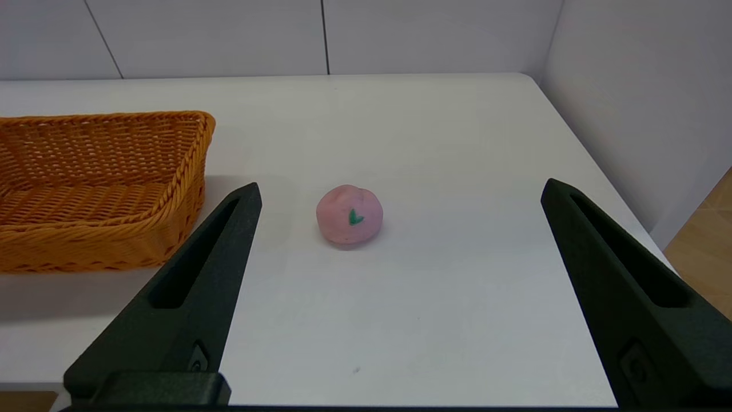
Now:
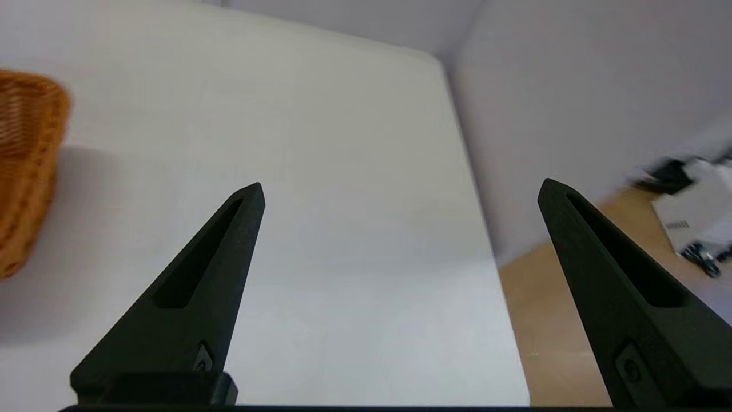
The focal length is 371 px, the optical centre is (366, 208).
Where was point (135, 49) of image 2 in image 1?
[262, 112]
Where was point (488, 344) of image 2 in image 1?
hidden
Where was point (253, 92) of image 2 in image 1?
[356, 124]
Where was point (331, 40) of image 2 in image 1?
[421, 81]
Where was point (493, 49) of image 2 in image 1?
[584, 36]
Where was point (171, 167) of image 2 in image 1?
[292, 180]
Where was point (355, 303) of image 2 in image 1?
[486, 273]
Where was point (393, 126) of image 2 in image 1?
[494, 129]
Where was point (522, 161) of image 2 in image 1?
[655, 110]
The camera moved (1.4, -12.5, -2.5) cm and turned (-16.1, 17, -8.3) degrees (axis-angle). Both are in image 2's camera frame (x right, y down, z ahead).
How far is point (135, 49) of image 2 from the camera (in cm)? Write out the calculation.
In image 1: (262, 112)
Lens distortion: small
With the camera's turn undone = (262, 112) rotated by (16.1, -17, 8.3) degrees = (131, -67)
Parallax in y = -67 - 49 = -116 px
Pixels from centre = -67 - 208 = -275 px
Depth = (focal length * move down - pixels from centre * move ahead) / parallax = (371 * (-12.5) - (-275) * (-2.5)) / (-116) = (-4637.5 - 687.5) / (-116) = -5325 / (-116) = 45.9 cm
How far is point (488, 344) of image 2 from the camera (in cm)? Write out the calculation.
In image 1: hidden, so can't triangulate
Estimated depth: about 38.8 cm
